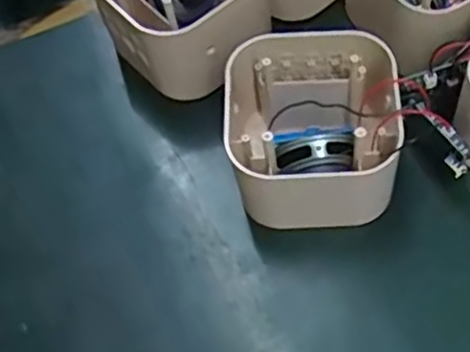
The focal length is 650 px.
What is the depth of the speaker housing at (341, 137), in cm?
35.8
